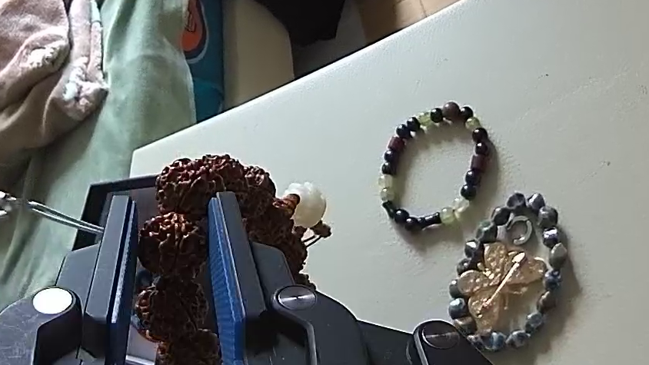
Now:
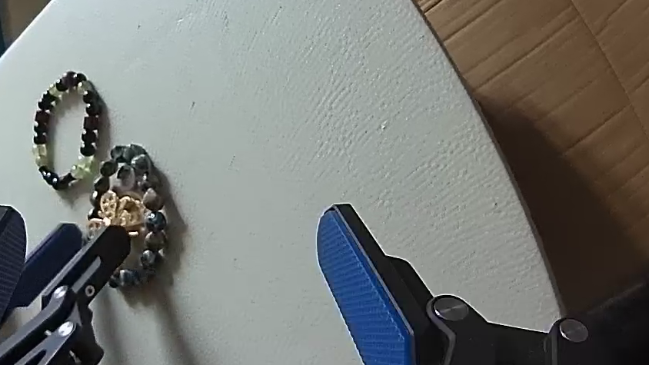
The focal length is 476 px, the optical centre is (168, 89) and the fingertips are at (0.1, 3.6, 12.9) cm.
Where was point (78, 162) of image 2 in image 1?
[452, 204]
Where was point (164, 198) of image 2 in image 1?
[563, 257]
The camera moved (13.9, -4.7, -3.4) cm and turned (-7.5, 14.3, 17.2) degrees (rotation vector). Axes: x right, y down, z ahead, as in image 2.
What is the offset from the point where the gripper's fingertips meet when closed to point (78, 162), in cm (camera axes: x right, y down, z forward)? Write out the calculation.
In image 1: (452, 204)
Lens distortion: too large to triangulate
Estimated depth ≈ 25.7 cm
Right of the camera ≈ -5.0 cm
Down from the camera ≈ 4.0 cm
Offset = (right, down, depth) − fingertips = (-5.0, 4.0, 25.7) − (0.1, 3.6, 12.9) = (-5.1, 0.4, 12.8) cm
Between the fingers? no
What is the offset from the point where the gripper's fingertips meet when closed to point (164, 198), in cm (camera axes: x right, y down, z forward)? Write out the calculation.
In image 1: (563, 257)
Lens distortion: too large to triangulate
Estimated depth ≈ 21.8 cm
Right of the camera = (x − centre x) × depth ÷ focal length = (164 − 168) × 21.8 ÷ 476 = -0.2 cm
Down from the camera = (y − centre y) × depth ÷ focal length = (198 − 89) × 21.8 ÷ 476 = 5.0 cm
Offset = (right, down, depth) − fingertips = (-0.2, 5.0, 21.8) − (0.1, 3.6, 12.9) = (-0.3, 1.4, 8.9) cm
Between the fingers? no
